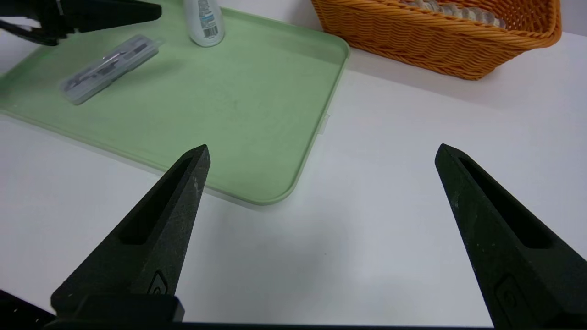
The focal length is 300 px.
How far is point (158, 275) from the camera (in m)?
0.07
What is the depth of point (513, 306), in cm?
7.2
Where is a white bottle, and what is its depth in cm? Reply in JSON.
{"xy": [204, 31], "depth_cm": 38.3}
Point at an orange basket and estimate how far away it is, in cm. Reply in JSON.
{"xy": [455, 46], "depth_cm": 34.1}
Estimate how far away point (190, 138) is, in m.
0.33
